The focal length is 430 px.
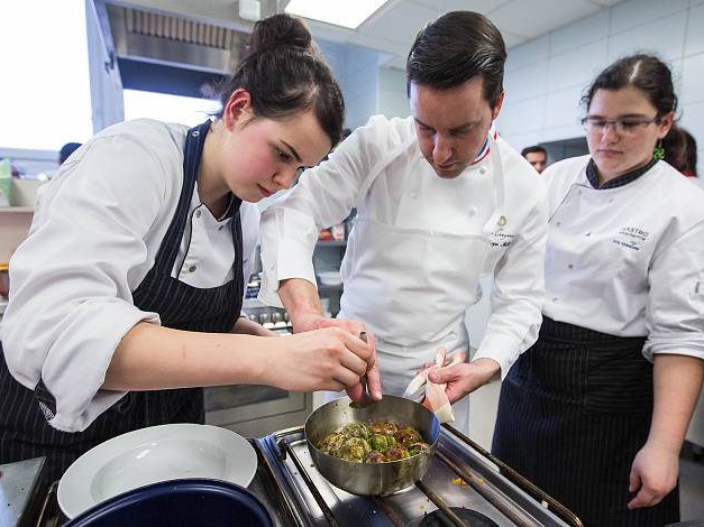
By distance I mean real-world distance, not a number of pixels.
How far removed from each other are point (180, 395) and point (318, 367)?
60 centimetres

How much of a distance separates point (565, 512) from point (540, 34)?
412 centimetres

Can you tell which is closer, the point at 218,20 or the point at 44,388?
the point at 44,388

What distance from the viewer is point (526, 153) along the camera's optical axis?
366 centimetres

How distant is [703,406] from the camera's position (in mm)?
2108

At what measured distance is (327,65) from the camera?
93cm

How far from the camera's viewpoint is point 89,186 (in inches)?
27.3

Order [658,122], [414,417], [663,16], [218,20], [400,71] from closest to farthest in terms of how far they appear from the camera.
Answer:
[414,417], [658,122], [218,20], [663,16], [400,71]

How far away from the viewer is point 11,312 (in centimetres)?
63

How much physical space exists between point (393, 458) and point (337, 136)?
0.64m

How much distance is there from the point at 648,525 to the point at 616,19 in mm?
3379

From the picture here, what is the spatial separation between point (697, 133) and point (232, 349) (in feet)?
10.8

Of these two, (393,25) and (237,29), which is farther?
(393,25)

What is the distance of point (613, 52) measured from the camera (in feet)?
10.3

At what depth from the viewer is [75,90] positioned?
122 inches

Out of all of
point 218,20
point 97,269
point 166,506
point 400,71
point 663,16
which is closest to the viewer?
point 166,506

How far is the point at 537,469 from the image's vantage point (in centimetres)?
138

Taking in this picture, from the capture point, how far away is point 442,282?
1219 mm

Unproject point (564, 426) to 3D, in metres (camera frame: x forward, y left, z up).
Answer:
(1.29, -0.65, -0.50)

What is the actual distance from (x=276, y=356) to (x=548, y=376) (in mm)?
1026

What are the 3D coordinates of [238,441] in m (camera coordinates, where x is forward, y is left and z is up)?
(0.77, 0.20, -0.31)

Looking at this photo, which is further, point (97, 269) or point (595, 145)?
point (595, 145)

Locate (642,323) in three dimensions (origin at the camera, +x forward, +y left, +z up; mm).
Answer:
(1222, -851, -175)
